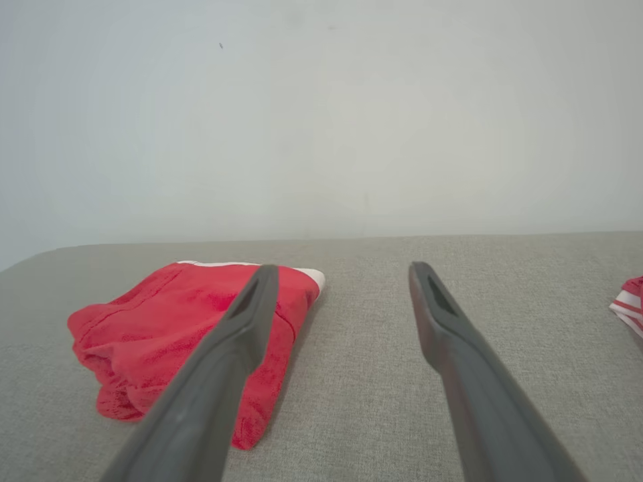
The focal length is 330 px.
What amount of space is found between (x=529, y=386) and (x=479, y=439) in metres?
0.180

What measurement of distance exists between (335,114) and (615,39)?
0.364 metres

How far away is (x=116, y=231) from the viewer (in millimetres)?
732

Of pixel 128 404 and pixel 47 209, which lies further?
pixel 47 209

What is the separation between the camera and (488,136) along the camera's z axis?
447 mm

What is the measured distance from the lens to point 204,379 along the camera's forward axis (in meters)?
0.070

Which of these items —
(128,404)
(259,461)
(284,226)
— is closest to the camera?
(259,461)

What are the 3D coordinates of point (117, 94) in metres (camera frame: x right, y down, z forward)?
(-0.333, -0.240, 0.579)

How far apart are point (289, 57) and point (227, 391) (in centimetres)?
49.9

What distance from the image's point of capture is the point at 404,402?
199 millimetres

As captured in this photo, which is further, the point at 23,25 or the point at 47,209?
the point at 47,209

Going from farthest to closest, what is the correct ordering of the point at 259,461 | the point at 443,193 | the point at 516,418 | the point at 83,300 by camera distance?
the point at 443,193, the point at 83,300, the point at 259,461, the point at 516,418

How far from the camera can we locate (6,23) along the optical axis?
572 millimetres

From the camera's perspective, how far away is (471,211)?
50.2 cm

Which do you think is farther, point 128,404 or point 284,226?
point 284,226

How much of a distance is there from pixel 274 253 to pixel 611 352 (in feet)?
1.132

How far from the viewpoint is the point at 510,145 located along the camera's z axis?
1.457 ft

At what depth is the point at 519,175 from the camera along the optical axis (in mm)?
457

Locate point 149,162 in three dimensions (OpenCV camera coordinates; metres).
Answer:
(-0.306, -0.140, 0.625)

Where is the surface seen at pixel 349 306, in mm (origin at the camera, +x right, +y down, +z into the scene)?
(25, 59, 290)

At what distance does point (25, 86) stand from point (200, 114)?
1.130ft

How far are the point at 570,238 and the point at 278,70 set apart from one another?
17.51 inches

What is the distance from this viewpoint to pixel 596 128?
40.2 cm
